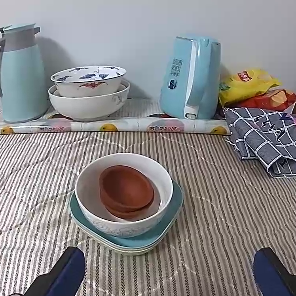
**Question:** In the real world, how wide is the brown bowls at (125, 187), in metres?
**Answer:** 0.074 m.

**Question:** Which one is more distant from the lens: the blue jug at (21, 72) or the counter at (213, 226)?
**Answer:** The blue jug.

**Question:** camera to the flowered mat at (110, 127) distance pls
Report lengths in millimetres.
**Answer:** 497 mm.

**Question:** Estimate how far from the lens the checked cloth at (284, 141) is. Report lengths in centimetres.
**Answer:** 50.8 cm.

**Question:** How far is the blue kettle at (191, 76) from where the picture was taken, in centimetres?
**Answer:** 48.8 cm.

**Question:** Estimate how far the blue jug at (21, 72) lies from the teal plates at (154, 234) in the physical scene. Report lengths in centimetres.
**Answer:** 46.7 cm.

